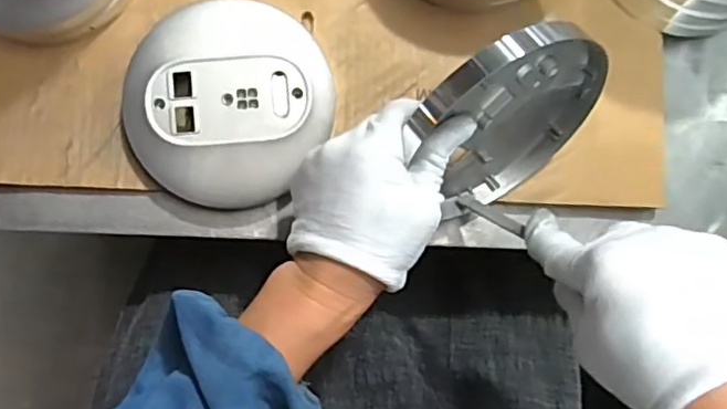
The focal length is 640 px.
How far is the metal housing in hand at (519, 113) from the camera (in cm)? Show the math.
Endpoints: (443, 197), (603, 48)
Actual size: about 12.7 cm
Apparent size = sqrt((603 - 443)^2 + (197 - 48)^2) = 219 px
Distance from the camera = focal length * actual size / apparent size = 640 * 12.7 / 219 = 37.1 cm
